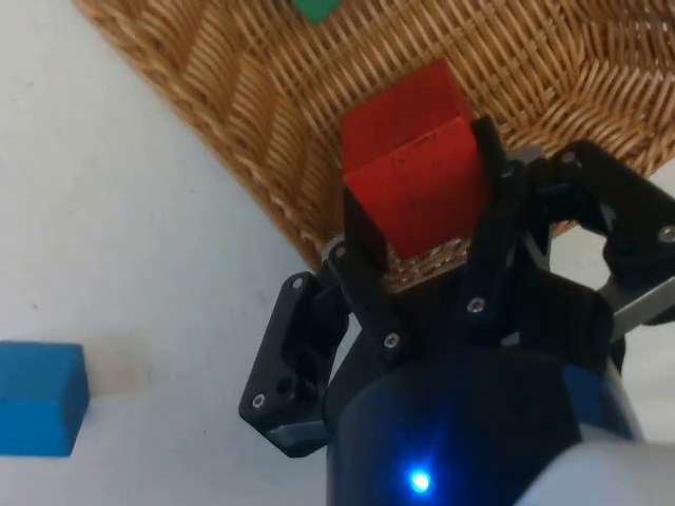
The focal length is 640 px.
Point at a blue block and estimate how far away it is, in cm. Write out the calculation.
Location: (43, 374)
Edge pixels: (44, 344), (44, 455)
Apparent size = 455 − 344 = 111 px
Actual size ≈ 6.6 cm
Depth = focal length × actual size / apparent size = 640 × 6.6 / 111 = 38.1 cm
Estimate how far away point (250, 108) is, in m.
0.277
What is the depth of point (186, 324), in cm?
39.7
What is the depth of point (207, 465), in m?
0.474
